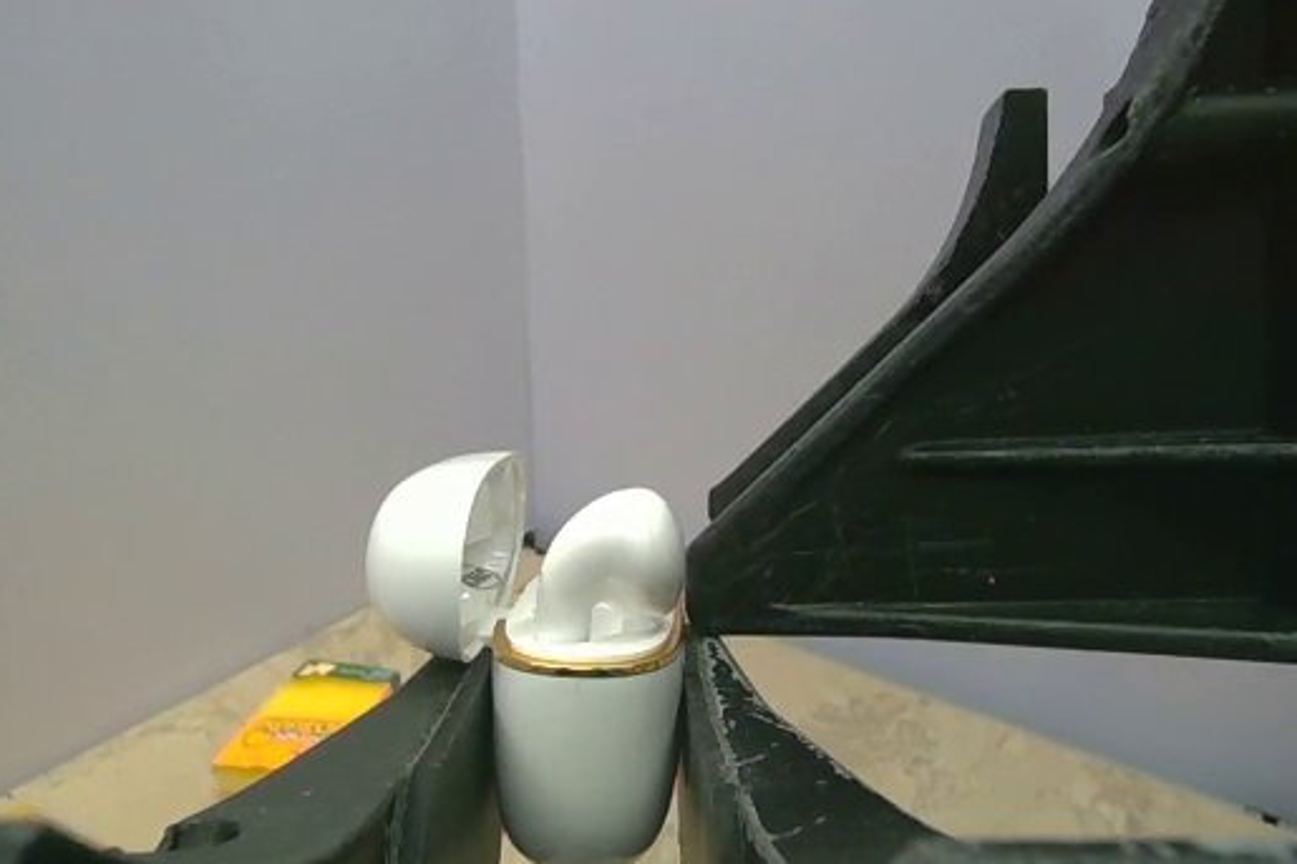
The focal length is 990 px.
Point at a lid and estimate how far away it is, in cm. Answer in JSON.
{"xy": [444, 537], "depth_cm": 10.7}
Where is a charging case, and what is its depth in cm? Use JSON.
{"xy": [590, 693], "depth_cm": 10.5}
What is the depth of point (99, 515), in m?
0.633
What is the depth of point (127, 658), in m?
0.674
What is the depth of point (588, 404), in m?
0.914
